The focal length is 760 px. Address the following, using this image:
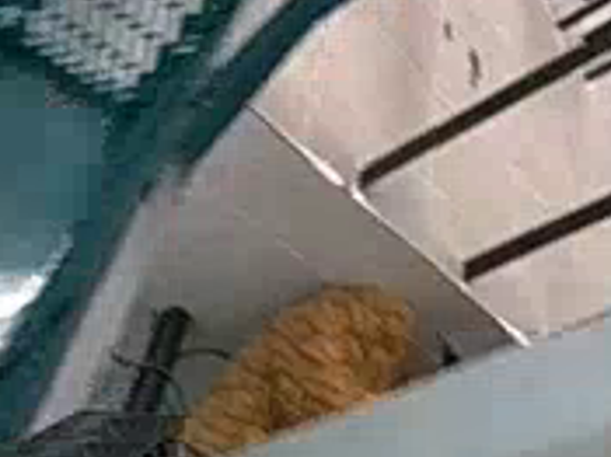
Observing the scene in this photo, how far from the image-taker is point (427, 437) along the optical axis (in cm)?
24.5

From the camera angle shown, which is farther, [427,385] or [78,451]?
[427,385]

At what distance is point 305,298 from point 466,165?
1.486 feet

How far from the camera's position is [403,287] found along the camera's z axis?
4.316ft

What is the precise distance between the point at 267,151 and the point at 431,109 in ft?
1.792

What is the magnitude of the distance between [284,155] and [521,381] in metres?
0.943

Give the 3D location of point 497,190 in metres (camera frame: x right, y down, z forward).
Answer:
(0.418, -0.083, 1.609)

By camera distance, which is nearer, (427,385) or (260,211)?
(427,385)

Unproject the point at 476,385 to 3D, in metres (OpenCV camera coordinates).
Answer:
(0.055, 0.050, 0.239)

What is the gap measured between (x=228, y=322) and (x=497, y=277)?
503mm

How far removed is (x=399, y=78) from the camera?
1.528 meters

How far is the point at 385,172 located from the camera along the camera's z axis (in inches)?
48.68

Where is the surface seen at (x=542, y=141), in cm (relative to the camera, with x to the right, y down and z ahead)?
(62.6, -23.1, 192.6)

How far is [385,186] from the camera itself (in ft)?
4.198

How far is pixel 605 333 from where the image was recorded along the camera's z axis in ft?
0.694

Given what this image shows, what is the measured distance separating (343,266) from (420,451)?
1.052 metres

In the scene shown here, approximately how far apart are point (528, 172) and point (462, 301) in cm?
57.2

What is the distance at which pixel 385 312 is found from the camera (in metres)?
1.263

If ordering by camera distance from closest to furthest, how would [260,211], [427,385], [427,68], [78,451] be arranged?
[78,451], [427,385], [260,211], [427,68]

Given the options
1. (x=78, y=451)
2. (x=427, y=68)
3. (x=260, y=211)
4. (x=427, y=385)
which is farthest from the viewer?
(x=427, y=68)

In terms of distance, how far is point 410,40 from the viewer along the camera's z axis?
1.644m

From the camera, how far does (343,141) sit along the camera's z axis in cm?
129.8

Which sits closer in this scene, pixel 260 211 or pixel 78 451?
pixel 78 451
